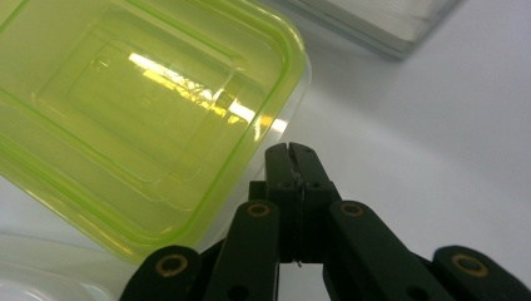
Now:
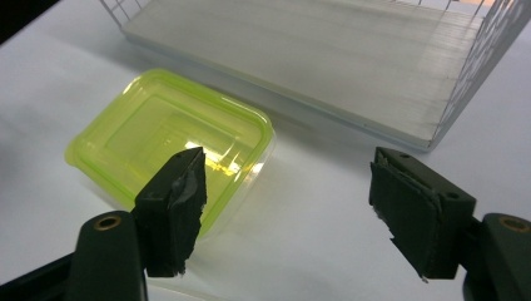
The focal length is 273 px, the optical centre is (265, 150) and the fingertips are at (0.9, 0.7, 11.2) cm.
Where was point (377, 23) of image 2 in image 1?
out of view
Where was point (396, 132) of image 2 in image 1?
[367, 27]
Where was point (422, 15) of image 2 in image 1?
out of view
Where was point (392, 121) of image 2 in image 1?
[365, 9]
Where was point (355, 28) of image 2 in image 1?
out of view
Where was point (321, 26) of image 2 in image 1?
out of view
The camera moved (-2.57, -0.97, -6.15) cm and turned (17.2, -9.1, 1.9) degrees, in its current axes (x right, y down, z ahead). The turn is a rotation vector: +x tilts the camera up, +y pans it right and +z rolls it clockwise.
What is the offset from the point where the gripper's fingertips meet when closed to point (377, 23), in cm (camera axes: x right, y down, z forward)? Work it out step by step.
Same point in image 1: out of view, so can't triangulate
Depth ~ 28.1 cm
Right of the camera ~ 11.7 cm
Down from the camera ~ -13.2 cm
From the fingertips = (right, down, depth) - fingertips = (11.7, -13.2, 28.1) - (0.9, 0.7, 11.2) = (10.8, -13.9, 16.9) cm
Between the fingers? no
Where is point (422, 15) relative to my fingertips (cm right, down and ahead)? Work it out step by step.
Same point in image 1: out of view, so can't triangulate
Depth ~ 27.6 cm
Right of the camera ~ 16.1 cm
Down from the camera ~ -13.7 cm
From the fingertips = (right, down, depth) - fingertips = (16.1, -13.7, 27.6) - (0.9, 0.7, 11.2) = (15.2, -14.4, 16.4) cm
Between the fingers? no
